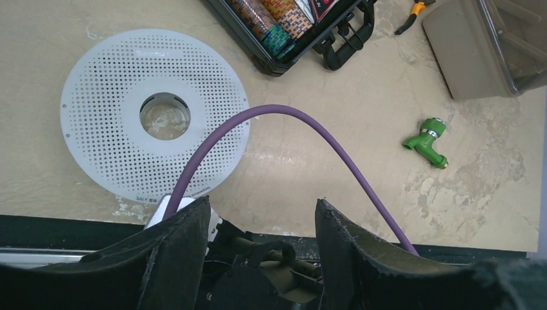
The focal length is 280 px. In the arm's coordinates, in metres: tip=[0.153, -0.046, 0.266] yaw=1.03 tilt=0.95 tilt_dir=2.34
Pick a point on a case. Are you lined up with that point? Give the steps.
Case: at (290, 39)
Going straight down, the gripper lands at: (212, 187)
Offset right in the picture ≈ 0.114 m
Offset up in the picture ≈ 0.216 m
Picture right, in the arm's axes = (cos(yaw), sin(yaw)) = (cos(1.03), sin(1.03)) = (0.515, 0.857)
Picture up, in the arm's axes = (-sin(yaw), cos(yaw)) = (-0.857, 0.515)
Move = offset right × picture right + offset up × picture up = 0.114 × (0.515, 0.857) + 0.216 × (-0.857, 0.515) = (-0.126, 0.209) m
New position = tip + move = (0.153, -0.046) + (-0.126, 0.209) = (0.027, 0.163) m
Length of the move = √((-0.126)² + 0.209²) = 0.244 m
Lined up (within 0.02 m)? 0.244 ≥ 0.02, so no
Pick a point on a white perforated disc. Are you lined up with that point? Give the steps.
White perforated disc: at (155, 116)
Going straight down, the gripper lands at: (212, 187)
Offset right in the picture ≈ -0.069 m
Offset up in the picture ≈ 0.092 m
Picture right, in the arm's axes = (cos(yaw), sin(yaw)) = (cos(1.03), sin(1.03)) = (0.515, 0.857)
Picture up, in the arm's axes = (-sin(yaw), cos(yaw)) = (-0.857, 0.515)
Move = offset right × picture right + offset up × picture up = -0.069 × (0.515, 0.857) + 0.092 × (-0.857, 0.515) = (-0.114, -0.012) m
New position = tip + move = (0.153, -0.046) + (-0.114, -0.012) = (0.039, -0.058) m
Length of the move = √((-0.114)² + (-0.012)²) = 0.115 m
Lined up (within 0.02 m)? 0.115 ≥ 0.02, so no
